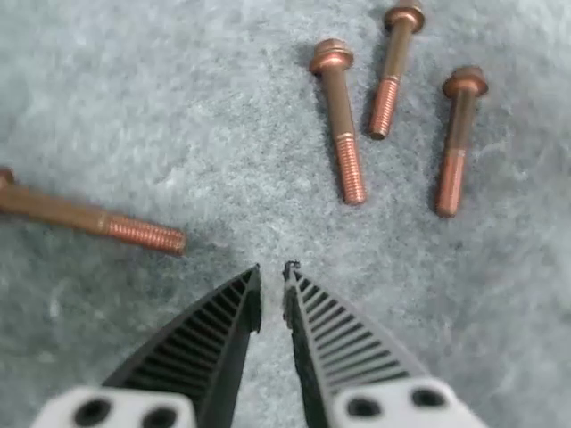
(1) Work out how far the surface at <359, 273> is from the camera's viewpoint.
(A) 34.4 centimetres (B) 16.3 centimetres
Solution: B
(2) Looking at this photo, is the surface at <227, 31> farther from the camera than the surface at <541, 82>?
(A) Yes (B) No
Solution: B
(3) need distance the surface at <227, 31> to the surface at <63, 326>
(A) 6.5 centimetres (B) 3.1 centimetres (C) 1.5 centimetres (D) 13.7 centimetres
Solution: D
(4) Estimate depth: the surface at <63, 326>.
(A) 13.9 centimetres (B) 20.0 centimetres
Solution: A
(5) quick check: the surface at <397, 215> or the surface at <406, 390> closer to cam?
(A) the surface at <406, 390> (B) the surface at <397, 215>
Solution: A
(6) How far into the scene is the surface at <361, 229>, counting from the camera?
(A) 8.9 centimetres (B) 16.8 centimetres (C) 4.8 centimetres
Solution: B
